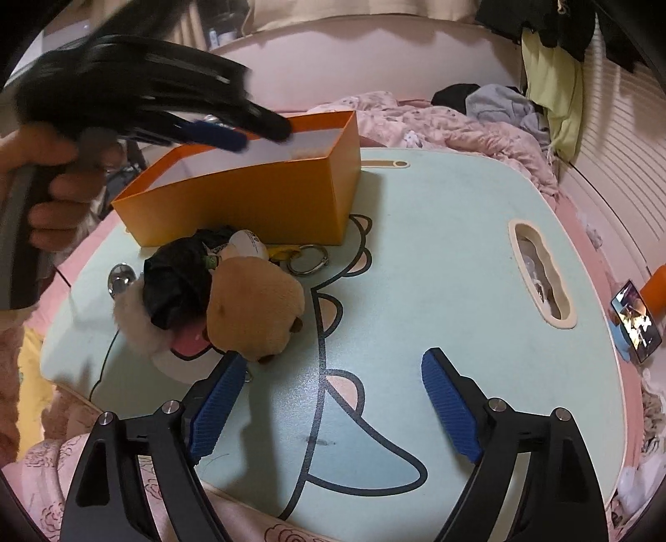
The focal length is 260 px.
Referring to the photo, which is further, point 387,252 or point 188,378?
point 387,252

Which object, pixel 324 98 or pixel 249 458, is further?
pixel 324 98

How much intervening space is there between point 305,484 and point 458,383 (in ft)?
0.269

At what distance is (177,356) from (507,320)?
21.5 cm

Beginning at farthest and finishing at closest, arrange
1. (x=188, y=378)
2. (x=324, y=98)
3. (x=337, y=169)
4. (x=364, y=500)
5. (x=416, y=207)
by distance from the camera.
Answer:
(x=324, y=98) > (x=416, y=207) > (x=337, y=169) > (x=188, y=378) > (x=364, y=500)

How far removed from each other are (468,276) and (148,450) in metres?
0.194

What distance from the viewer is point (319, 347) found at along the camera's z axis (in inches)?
5.53

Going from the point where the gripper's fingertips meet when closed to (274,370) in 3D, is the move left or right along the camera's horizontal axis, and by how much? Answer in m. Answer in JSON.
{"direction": "left", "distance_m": 0.033}

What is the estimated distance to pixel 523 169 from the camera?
0.574 m

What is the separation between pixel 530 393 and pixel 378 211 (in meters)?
0.181

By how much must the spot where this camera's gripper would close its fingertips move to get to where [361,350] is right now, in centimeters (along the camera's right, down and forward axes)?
(1.5, 0.0, 0.7)

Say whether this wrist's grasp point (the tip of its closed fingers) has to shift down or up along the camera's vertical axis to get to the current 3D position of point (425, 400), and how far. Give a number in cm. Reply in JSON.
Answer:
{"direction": "down", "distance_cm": 2.1}

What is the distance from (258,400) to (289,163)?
0.137 meters

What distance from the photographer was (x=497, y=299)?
0.467 feet

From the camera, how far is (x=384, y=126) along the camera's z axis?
0.532m

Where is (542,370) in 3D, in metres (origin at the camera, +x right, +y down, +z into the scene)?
(0.122, 0.050, 0.106)

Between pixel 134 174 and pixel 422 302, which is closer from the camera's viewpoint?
pixel 422 302

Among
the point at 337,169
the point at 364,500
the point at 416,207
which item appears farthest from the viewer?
the point at 416,207

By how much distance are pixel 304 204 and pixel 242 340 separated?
98 mm

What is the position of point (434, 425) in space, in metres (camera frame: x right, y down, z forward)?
(0.049, 0.068, 0.103)

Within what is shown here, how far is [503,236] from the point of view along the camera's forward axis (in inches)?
7.00

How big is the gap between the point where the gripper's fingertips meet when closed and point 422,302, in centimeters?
6.3

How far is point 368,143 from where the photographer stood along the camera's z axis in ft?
1.143

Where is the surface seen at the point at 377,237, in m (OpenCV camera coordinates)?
(0.034, -0.035, 0.192)

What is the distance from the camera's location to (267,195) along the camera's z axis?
16.5 cm

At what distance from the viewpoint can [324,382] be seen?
0.126 meters

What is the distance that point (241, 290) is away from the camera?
12.6 centimetres
